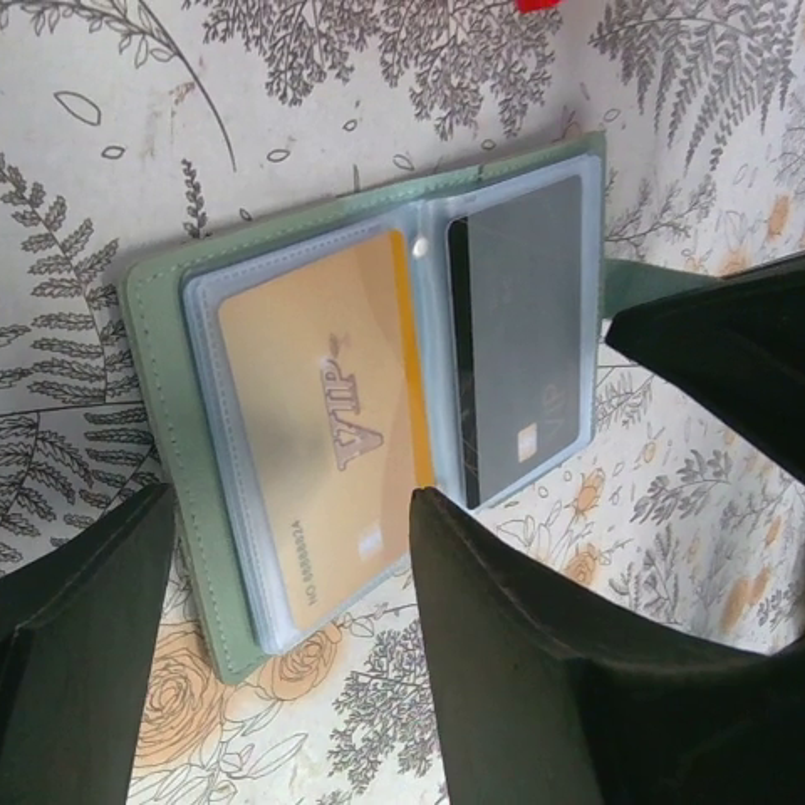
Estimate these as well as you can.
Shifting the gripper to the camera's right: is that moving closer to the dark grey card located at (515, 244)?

yes

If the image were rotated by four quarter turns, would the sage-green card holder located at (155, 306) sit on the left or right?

left

